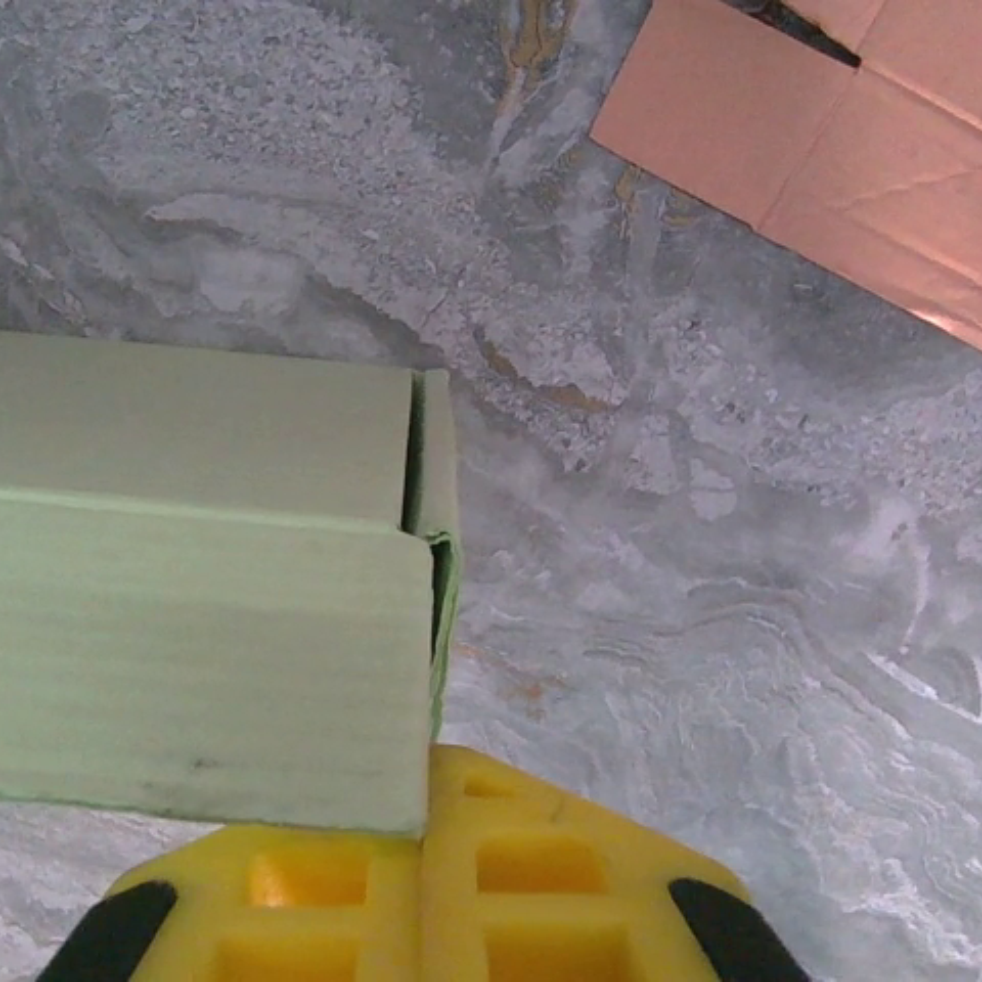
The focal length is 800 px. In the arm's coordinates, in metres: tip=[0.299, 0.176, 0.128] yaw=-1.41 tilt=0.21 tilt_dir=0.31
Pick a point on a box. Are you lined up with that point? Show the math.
Box: pixel (82, 614)
Where the gripper would land: (430, 525)
Gap right in the image: about -0.033 m
Gap up in the image: about 0.026 m (as if seen from straight overhead; perspective puts the point's pixel below the landing spot)
Image right, in the arm's axes = (cos(yaw), sin(yaw)) = (cos(-1.41), sin(-1.41)) = (0.160, -0.987)
Image up, in the arm's axes = (-sin(yaw), cos(yaw)) = (0.987, 0.160)
Move = gap right * image right + gap up * image up = -0.033 * (0.160, -0.987) + 0.026 * (0.987, 0.160) = (0.020, 0.037) m
New position = tip + move = (0.299, 0.176) + (0.020, 0.037) = (0.319, 0.213) m
Distance to move = sqrt(0.020^2 + 0.037^2) = 0.042 m
Lined up (within 0.02 m)? 0.042 >= 0.02, so no
